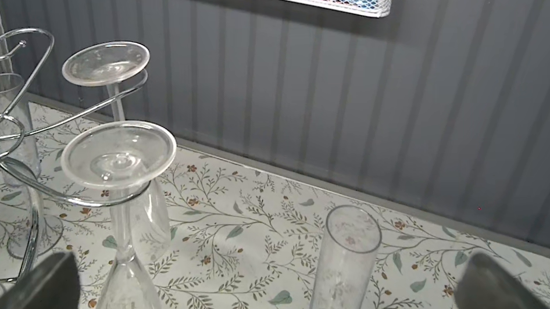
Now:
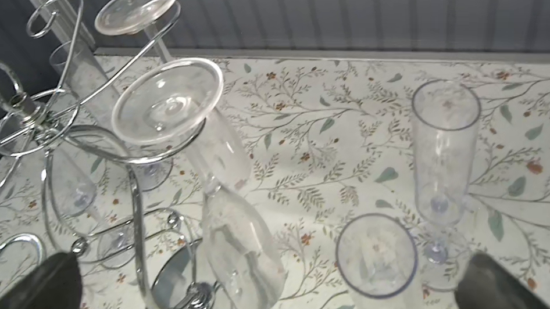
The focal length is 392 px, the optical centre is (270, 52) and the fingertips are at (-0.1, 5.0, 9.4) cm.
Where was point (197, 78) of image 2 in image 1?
[150, 143]
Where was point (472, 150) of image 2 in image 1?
[363, 290]
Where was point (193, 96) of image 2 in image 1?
[143, 158]
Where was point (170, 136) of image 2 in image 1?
[110, 187]
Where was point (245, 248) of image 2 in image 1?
out of view
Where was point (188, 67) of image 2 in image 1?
[146, 130]
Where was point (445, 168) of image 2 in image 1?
[338, 302]
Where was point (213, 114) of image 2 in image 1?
[154, 182]
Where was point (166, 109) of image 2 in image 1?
[115, 162]
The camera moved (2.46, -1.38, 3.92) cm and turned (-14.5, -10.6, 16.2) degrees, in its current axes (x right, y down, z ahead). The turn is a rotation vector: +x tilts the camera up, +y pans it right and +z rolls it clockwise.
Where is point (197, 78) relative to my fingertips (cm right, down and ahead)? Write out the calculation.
In image 1: (150, 143)
Lens distortion: small
Corrected for the turn = (150, 143) rotated by (14.5, 10.6, -16.2) degrees = (242, 60)
Parallax in x = 242 - 197 = 45 px
Pixels from centre = 242 - 270 = -28 px
Depth = (focal length * move right - pixels from centre * move ahead) / parallax = (392 * 2.46 - (-28) * 3.92) / 45 = (964.32 - (-109.76)) / 45 = 1074.08 / 45 = 23.9 cm
Right of the camera = (x - centre x) * depth / focal length = (197 - 270) * 23.9 / 392 = -4.5 cm
Down from the camera = (y - centre y) * depth / focal length = (78 - 52) * 23.9 / 392 = 1.6 cm
Offset = (right, down, depth) - fingertips = (-4.5, 1.6, 23.9) - (-0.1, 5.0, 9.4) = (-4.4, -3.4, 14.5) cm
Would the fingertips close on that exact spot? no
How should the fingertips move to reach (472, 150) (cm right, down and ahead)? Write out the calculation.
In image 1: (363, 290)
Lens distortion: small, but non-square pixels can throw off triangulation
Estimated depth ~ 29.1 cm
Right of the camera ~ 15.1 cm
Down from the camera ~ 6.9 cm
Offset = (right, down, depth) - fingertips = (15.1, 6.9, 29.1) - (-0.1, 5.0, 9.4) = (15.2, 1.9, 19.7) cm
Would the fingertips close on that exact spot? no
